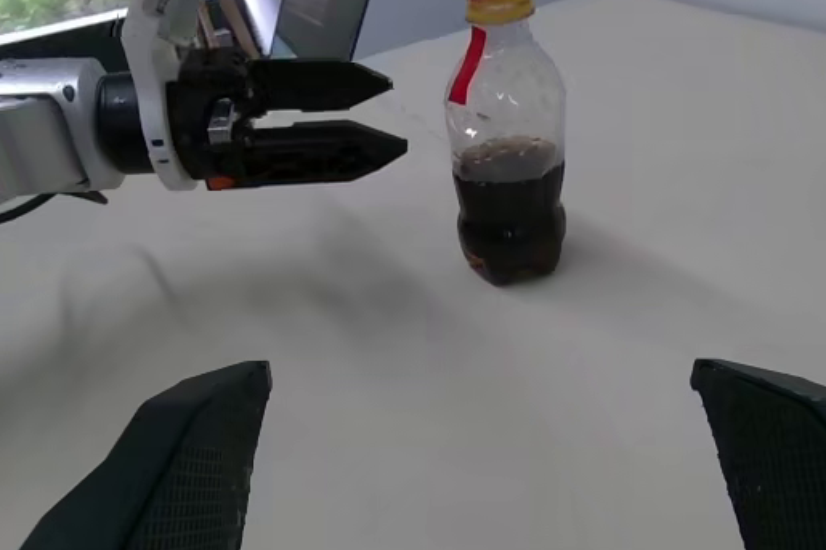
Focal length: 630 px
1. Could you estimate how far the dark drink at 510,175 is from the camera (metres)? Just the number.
0.314
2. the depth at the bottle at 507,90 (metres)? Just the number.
0.296
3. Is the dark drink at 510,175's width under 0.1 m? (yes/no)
Yes
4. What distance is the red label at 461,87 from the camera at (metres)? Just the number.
0.302
